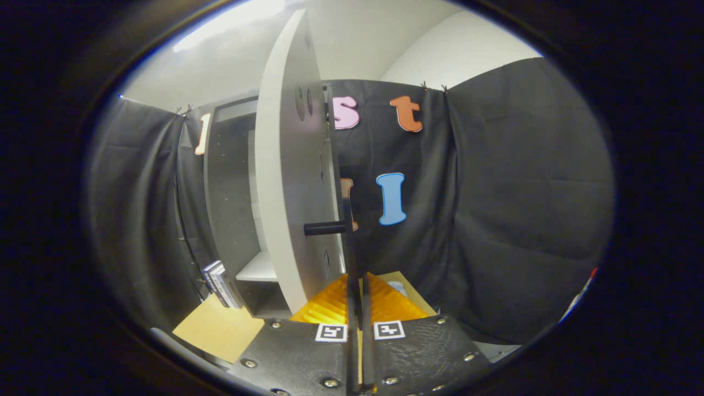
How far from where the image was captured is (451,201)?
3.246 ft

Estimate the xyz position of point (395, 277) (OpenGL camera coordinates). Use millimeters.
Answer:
(226, -481, -952)

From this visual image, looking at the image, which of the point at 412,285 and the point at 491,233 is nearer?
the point at 491,233

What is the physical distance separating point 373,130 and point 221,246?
2.958 feet

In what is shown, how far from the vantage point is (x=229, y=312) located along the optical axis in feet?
1.742

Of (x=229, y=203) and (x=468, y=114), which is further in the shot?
(x=468, y=114)

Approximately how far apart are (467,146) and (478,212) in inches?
17.06

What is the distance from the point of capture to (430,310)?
0.558 meters

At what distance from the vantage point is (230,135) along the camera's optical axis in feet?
1.571

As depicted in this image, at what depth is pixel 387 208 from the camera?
96.1 centimetres

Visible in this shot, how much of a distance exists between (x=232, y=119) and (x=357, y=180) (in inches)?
26.34

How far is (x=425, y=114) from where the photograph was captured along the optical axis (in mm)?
897

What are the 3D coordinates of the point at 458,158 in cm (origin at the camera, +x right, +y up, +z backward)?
(62.1, 32.8, -93.7)

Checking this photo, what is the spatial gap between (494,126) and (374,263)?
110.6 cm

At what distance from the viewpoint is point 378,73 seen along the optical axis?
1.885 m

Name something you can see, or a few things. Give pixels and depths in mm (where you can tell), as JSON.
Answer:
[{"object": "wooden tabletop", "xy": [216, 330]}, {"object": "open cabinet", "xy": [231, 182], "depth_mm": 512}, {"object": "pale cabinet door", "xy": [291, 182]}, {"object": "white shelf", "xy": [258, 269], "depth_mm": 490}, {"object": "short stub", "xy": [324, 228]}]

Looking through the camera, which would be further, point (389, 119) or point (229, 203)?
point (389, 119)

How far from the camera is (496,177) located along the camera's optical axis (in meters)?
0.692
